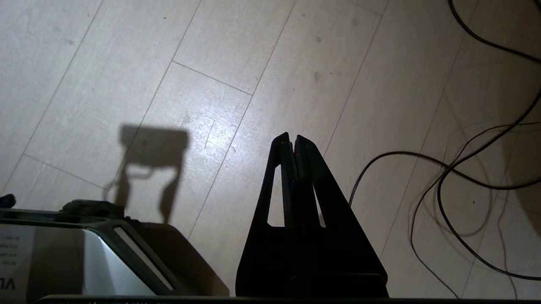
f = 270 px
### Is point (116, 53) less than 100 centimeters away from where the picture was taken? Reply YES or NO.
YES

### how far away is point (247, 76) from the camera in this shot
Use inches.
24.2 inches

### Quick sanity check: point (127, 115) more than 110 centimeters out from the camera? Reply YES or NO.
NO

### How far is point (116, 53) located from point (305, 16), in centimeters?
43.6 centimeters

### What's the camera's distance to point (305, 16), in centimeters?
63.1 centimeters

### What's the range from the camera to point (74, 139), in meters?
0.586 meters

